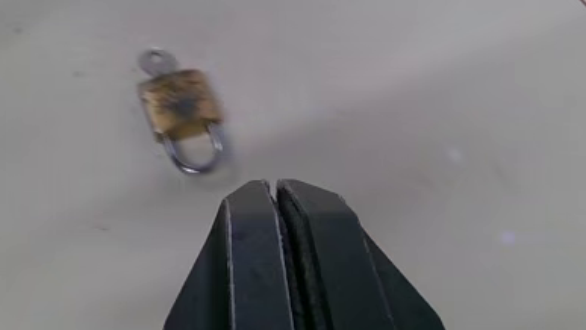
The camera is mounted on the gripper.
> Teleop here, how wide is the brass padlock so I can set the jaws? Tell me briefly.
2.5 centimeters wide.
